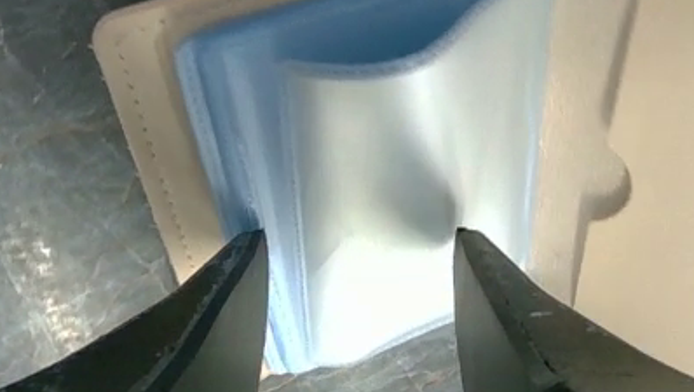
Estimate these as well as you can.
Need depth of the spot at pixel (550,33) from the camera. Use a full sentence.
From the viewpoint of this photo, the spot at pixel (550,33) is 0.153 meters away.
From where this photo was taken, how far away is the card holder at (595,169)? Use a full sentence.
Along the camera's viewing axis, the card holder at (595,169) is 0.168 meters out.
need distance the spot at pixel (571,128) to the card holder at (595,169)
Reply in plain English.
Straight-line distance, the spot at pixel (571,128) to the card holder at (595,169): 0.011 meters.
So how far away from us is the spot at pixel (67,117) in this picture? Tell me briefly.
The depth of the spot at pixel (67,117) is 0.130 meters.
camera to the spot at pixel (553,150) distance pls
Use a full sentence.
The z-distance from the camera to the spot at pixel (553,150) is 0.172 meters.
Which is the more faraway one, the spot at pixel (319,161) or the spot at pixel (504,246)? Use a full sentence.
Of the spot at pixel (319,161) and the spot at pixel (504,246), the one sitting further away is the spot at pixel (504,246).
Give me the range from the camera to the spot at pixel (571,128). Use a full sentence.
The spot at pixel (571,128) appears at a camera distance of 0.165 meters.
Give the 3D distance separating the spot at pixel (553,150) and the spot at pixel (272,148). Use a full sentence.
The segment joining the spot at pixel (553,150) and the spot at pixel (272,148) has a length of 0.070 meters.
